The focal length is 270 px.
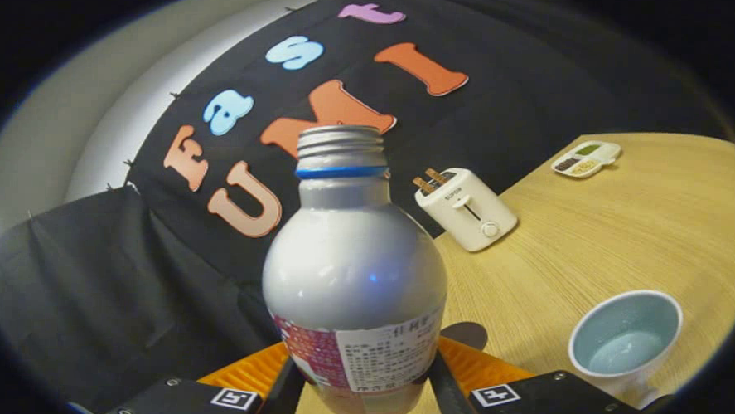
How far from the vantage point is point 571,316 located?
0.201 m

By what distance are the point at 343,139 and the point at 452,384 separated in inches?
4.29

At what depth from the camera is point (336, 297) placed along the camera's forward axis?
7.3 cm

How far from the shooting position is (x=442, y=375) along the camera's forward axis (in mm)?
89

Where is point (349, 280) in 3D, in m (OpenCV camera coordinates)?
(-0.005, 0.024, 0.075)

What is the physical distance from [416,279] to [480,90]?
0.782m

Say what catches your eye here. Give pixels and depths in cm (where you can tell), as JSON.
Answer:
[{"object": "coaster", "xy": [469, 334], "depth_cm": 30.8}, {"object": "pale cup", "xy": [625, 340]}, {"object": "toaster", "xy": [466, 208], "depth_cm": 45.7}, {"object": "silver bottle", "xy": [355, 282], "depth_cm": 7.5}, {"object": "table", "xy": [606, 233]}]

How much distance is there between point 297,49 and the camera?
2.342ft

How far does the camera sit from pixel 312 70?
72.7 centimetres

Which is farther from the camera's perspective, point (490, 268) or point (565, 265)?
point (490, 268)

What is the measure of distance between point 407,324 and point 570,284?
0.936 feet

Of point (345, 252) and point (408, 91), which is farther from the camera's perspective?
point (408, 91)

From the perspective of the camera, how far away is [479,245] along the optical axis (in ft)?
1.550

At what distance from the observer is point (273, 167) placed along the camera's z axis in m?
0.831

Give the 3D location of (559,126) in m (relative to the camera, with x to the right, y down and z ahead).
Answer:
(0.571, -0.302, 0.632)

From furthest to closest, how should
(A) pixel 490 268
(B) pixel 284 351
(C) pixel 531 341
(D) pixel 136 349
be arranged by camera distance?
(D) pixel 136 349 > (A) pixel 490 268 > (C) pixel 531 341 > (B) pixel 284 351

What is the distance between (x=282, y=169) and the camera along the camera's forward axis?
2.722 ft

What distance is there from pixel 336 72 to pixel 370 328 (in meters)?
0.826
